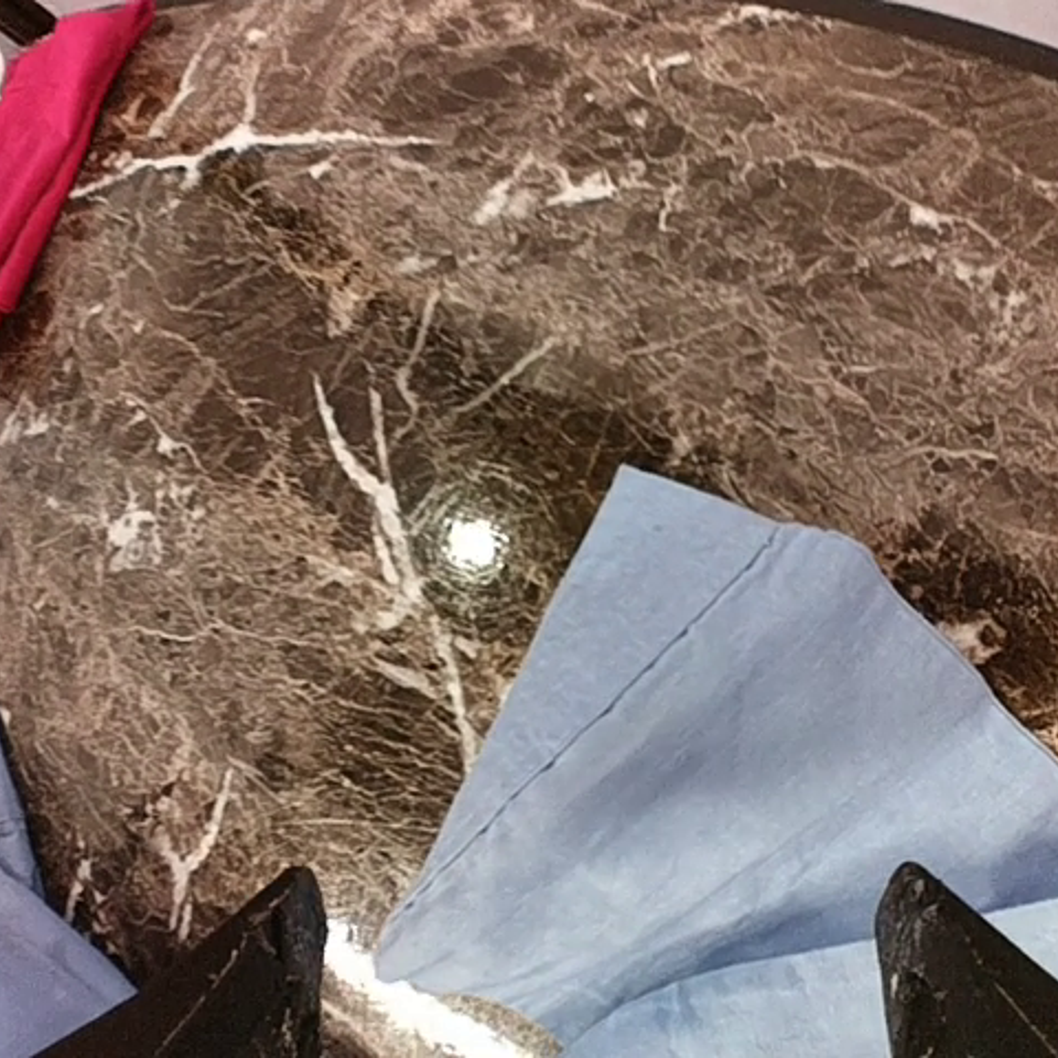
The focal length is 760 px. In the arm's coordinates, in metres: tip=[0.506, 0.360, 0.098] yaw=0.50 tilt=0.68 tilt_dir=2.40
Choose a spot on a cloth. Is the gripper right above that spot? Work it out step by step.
Cloth: pixel (735, 732)
Spot straight below the gripper: (685, 816)
Offset right in the picture ≈ 0.012 m
Offset up in the picture ≈ 0.020 m
Picture right, in the arm's axes = (cos(yaw), sin(yaw)) = (cos(0.50), sin(0.50)) = (0.878, 0.479)
Picture up, in the arm's axes = (-sin(yaw), cos(yaw)) = (-0.479, 0.878)
Move = offset right × picture right + offset up × picture up = 0.012 × (0.878, 0.479) + 0.020 × (-0.479, 0.878) = (0.001, 0.023) m
Target = tip + move = (0.506, 0.360) + (0.001, 0.023) = (0.507, 0.383) m
Distance to move = √(0.001² + 0.023²) = 0.023 m
Lined up (within 0.02 m)? 0.023 ≥ 0.02, so no
